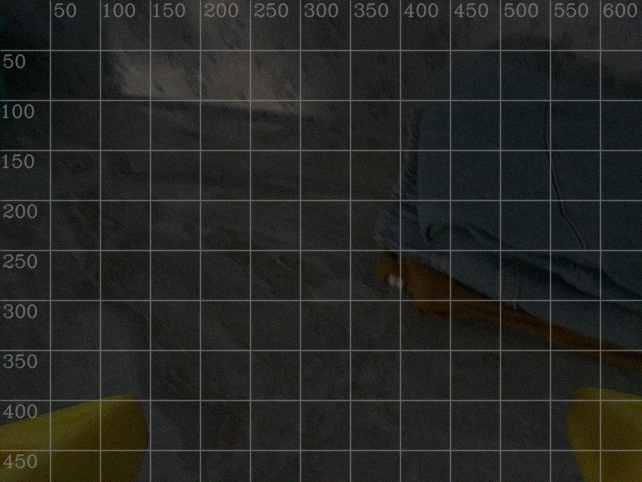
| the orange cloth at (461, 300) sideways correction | Right: 0.07m. |
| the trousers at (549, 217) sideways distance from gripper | Right: 0.13m. |
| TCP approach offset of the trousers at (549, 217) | 0.20m. |
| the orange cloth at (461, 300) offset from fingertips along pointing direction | 0.18m. |
